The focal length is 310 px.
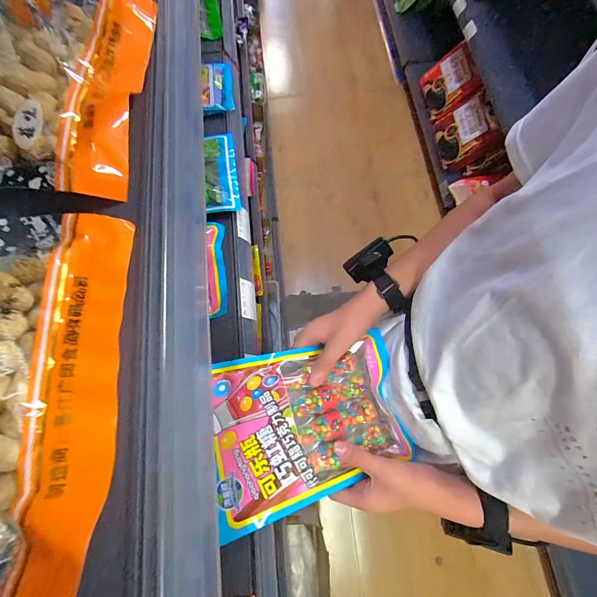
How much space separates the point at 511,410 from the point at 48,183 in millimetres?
384

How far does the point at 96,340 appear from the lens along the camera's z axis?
0.171 m

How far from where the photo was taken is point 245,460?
0.365 metres

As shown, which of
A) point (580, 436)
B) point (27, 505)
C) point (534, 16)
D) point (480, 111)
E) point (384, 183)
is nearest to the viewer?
point (27, 505)

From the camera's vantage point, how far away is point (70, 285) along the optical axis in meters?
0.174

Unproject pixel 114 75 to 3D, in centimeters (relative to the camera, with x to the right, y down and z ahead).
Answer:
(-13.2, -16.0, 22.5)

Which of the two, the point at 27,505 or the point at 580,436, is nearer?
the point at 27,505

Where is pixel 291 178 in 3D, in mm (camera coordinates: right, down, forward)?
(-39, -681, 1779)

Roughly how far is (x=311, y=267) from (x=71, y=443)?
1.887 m

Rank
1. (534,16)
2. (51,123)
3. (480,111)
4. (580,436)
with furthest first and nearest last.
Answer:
1. (480,111)
2. (534,16)
3. (580,436)
4. (51,123)

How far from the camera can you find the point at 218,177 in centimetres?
58.5

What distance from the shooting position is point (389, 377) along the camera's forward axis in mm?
424

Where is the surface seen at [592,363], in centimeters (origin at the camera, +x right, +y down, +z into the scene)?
(18.8, 4.2, 20.1)

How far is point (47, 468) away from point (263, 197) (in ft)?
4.716

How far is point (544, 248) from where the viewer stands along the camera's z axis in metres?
0.225

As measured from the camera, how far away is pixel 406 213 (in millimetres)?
1905

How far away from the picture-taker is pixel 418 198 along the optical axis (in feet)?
5.978

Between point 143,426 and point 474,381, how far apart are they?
0.277 m

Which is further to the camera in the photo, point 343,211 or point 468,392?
point 343,211

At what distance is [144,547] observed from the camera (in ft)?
0.521

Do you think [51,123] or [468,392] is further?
[468,392]

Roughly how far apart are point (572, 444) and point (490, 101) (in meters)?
1.536

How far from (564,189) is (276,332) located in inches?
41.47
